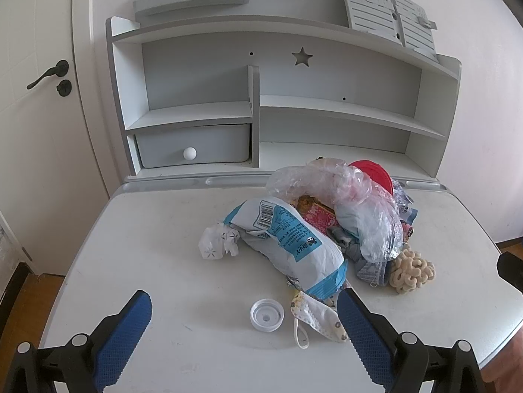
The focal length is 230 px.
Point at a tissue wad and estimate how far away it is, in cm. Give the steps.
Pixel: (217, 242)
Edges: (199, 240), (237, 240)
Size in the image = 237 − 199 = 38 px
Actual size ≈ 4.3 cm
Depth = focal length × actual size / size in the image = 230 × 4.3 / 38 = 26.0 cm
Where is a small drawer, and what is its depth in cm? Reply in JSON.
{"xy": [193, 145], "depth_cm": 42.4}
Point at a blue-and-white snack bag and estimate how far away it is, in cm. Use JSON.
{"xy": [291, 246], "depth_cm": 21.8}
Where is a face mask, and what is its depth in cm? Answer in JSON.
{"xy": [319, 315], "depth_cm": 19.0}
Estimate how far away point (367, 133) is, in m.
0.530
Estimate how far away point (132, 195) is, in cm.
38.1
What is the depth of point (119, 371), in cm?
6.6
